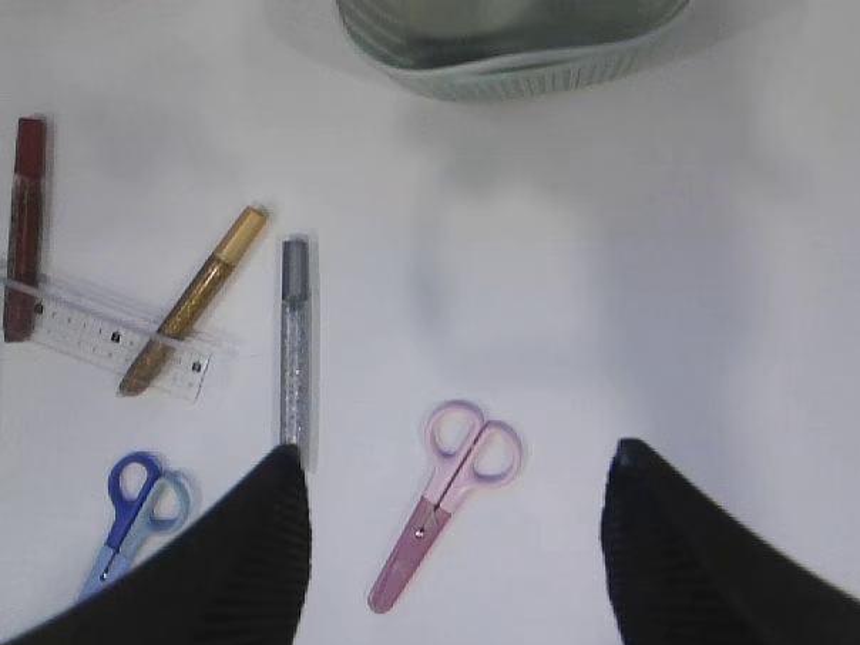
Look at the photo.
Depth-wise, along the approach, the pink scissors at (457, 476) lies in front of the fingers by 19.9 cm.
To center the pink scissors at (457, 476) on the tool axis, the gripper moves 0.6 cm right and 15.5 cm down.
